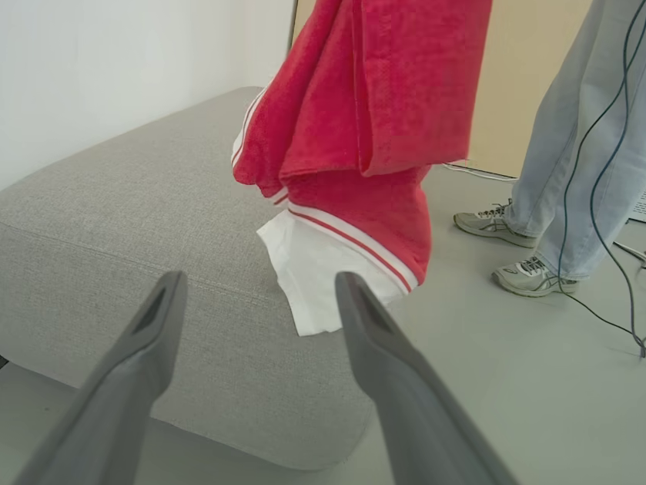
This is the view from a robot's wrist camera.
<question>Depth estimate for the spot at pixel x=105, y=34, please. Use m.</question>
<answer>0.555</answer>
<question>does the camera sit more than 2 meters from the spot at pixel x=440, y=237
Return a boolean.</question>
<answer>False</answer>
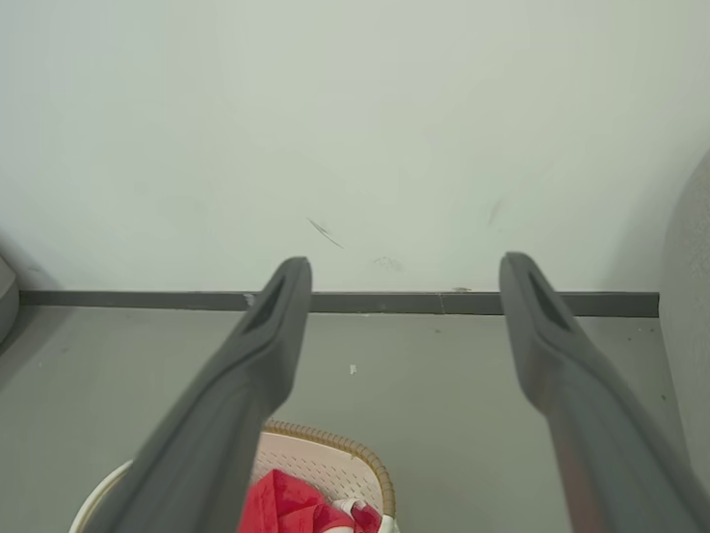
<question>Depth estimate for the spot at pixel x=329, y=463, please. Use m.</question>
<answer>0.481</answer>
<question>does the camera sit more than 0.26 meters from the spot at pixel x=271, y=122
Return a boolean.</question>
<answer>True</answer>
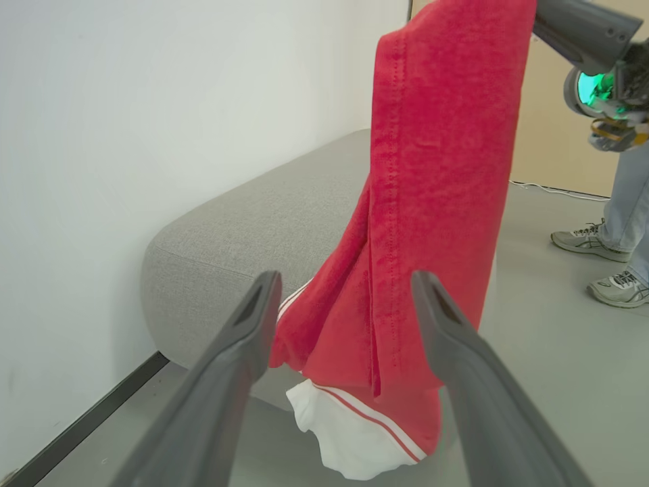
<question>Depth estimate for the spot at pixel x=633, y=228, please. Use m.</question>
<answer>0.926</answer>
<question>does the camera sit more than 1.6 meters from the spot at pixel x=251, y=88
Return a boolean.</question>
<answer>False</answer>
